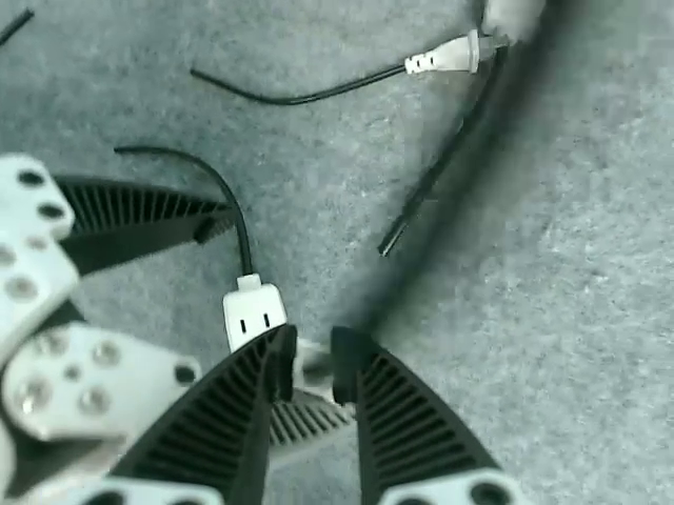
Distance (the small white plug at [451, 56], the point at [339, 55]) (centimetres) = 6.2
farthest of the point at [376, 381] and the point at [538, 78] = point at [538, 78]
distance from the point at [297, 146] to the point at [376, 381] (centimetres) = 18.1
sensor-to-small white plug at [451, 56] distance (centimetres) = 24.7
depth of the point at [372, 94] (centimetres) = 26.1
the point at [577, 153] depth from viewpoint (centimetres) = 24.7
